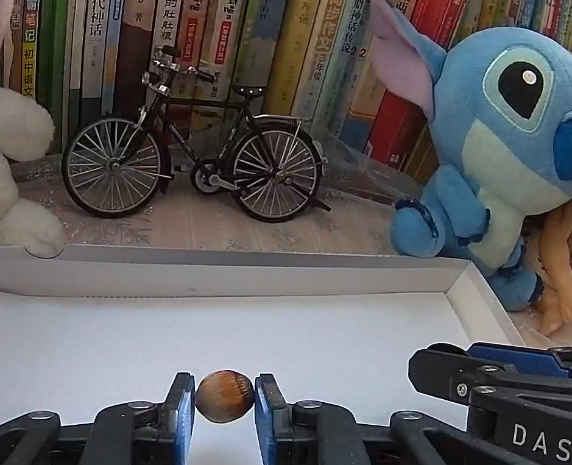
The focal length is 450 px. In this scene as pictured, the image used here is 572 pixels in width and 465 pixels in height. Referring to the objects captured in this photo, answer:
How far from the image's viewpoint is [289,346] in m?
0.234

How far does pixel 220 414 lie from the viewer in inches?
5.72

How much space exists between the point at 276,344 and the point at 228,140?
0.144 metres

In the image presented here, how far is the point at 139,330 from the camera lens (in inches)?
8.43

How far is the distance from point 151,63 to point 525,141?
23.9 cm

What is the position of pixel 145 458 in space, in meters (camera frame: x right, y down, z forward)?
(-0.030, 0.049, 0.087)

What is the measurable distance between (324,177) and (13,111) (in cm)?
22.5

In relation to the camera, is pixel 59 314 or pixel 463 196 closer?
pixel 59 314

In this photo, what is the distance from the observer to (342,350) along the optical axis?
0.242 meters

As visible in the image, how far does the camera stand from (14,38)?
0.732ft

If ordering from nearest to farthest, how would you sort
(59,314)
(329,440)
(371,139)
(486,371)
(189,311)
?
1. (329,440)
2. (486,371)
3. (59,314)
4. (189,311)
5. (371,139)

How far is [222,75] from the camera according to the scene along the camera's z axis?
0.310m

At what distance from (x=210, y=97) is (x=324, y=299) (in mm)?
162

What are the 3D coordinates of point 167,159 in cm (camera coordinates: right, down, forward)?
(-7.8, -5.0, 29.3)

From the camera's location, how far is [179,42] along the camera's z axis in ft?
0.931

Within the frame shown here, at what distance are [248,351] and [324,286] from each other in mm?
64

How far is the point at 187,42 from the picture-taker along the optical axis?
287 millimetres

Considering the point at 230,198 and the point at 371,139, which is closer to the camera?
the point at 230,198

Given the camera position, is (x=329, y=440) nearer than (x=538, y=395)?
Yes

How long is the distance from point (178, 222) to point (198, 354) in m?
0.107

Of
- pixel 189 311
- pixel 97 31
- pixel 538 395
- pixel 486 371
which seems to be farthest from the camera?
pixel 97 31

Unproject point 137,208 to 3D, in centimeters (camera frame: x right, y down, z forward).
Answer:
(-9.7, -1.7, 28.8)

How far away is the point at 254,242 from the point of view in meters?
0.297
